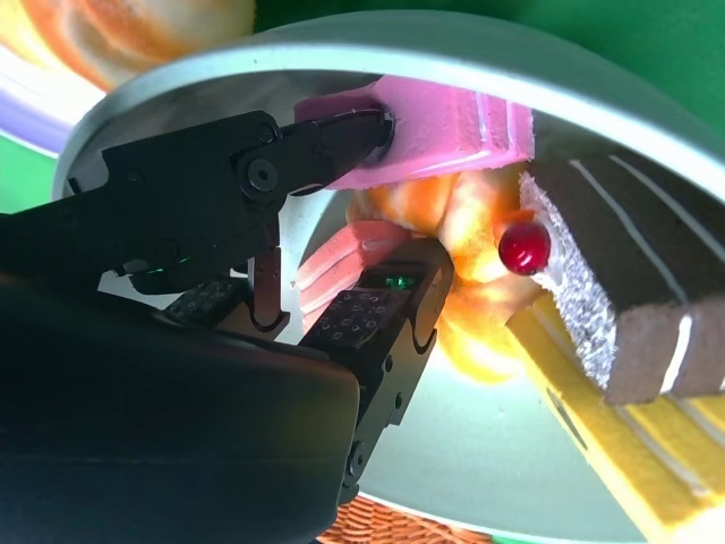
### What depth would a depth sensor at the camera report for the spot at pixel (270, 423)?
6.2 centimeters.

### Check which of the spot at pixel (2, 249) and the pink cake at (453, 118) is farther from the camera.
The pink cake at (453, 118).

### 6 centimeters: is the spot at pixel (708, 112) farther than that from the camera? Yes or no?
Yes.

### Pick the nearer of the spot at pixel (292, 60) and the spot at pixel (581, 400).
The spot at pixel (292, 60).

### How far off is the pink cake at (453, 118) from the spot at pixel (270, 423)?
7.6 centimeters.

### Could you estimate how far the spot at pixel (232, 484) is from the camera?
5.8 centimeters.

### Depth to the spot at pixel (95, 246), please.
6.5 centimeters.

